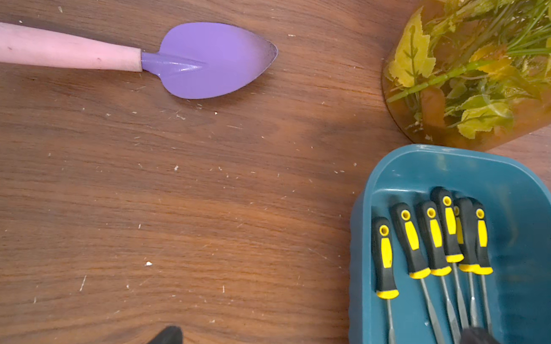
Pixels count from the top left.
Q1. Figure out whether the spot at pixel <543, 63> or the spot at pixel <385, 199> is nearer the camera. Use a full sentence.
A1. Comparing how far the spot at pixel <385, 199> and the spot at pixel <543, 63> are from the camera, the nearer is the spot at pixel <543, 63>.

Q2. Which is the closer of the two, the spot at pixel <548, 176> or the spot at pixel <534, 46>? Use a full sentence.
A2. Between the spot at pixel <548, 176> and the spot at pixel <534, 46>, the one more in the foreground is the spot at pixel <534, 46>.

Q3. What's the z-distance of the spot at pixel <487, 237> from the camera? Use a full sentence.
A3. Looking through the camera, the spot at pixel <487, 237> is about 9.3 inches away.

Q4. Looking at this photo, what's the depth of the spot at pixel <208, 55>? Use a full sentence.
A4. The camera is separated from the spot at pixel <208, 55> by 10.8 inches.

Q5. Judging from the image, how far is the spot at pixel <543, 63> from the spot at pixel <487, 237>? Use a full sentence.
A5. A string stretched from the spot at pixel <543, 63> to the spot at pixel <487, 237> would measure 6.0 inches.

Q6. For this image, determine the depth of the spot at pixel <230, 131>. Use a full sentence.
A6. The depth of the spot at pixel <230, 131> is 10.4 inches.

